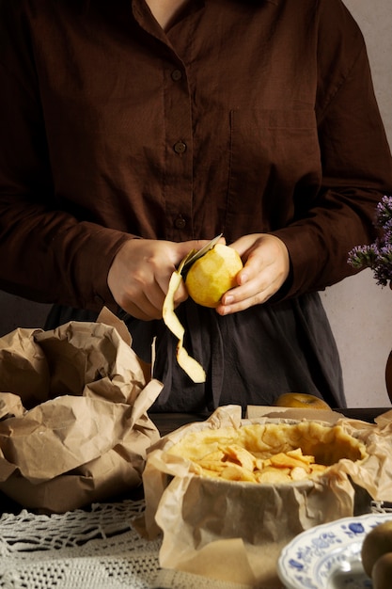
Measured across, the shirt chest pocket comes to eleven centimetres.
